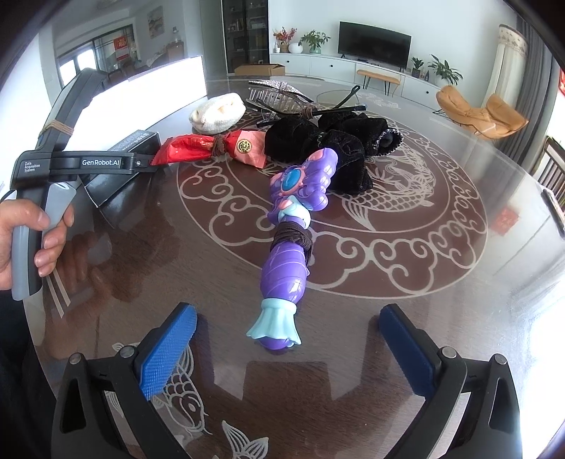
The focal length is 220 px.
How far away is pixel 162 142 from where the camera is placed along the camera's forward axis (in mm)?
246

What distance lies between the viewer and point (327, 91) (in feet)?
1.209

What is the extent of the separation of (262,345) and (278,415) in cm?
3.9

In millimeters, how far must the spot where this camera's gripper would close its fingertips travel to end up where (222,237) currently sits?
63

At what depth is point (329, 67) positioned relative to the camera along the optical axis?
6.604ft

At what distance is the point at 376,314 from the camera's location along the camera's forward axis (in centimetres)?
11.4

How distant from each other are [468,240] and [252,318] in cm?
18.9

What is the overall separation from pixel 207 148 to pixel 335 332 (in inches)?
7.67

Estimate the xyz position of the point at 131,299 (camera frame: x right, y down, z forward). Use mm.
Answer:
(-104, 38, 116)

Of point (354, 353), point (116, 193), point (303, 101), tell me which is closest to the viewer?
point (354, 353)

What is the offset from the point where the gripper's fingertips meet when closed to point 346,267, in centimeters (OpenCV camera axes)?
(3.7, -2.1, 0.3)

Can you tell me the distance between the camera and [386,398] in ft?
0.275

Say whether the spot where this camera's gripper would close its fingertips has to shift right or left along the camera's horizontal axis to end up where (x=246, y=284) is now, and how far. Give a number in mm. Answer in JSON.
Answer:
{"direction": "left", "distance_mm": 25}

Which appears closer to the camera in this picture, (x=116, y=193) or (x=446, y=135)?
(x=116, y=193)

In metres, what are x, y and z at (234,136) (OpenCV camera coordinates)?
(-0.049, -0.099, 0.183)

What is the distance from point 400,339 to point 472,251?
0.421ft

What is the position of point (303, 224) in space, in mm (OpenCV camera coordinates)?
(10, -10, 123)

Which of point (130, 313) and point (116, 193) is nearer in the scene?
point (130, 313)

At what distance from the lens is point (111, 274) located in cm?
12.6

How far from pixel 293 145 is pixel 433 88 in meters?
2.744

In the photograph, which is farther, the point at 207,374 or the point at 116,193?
the point at 116,193

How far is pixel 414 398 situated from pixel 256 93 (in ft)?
1.083

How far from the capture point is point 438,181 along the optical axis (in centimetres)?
19.2

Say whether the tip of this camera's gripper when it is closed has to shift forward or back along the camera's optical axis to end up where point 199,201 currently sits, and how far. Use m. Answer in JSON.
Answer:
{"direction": "forward", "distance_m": 0.039}

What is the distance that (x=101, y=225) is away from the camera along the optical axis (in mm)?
156

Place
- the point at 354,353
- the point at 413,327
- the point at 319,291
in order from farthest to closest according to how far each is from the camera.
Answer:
the point at 319,291 > the point at 354,353 > the point at 413,327

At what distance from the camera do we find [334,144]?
0.148 meters
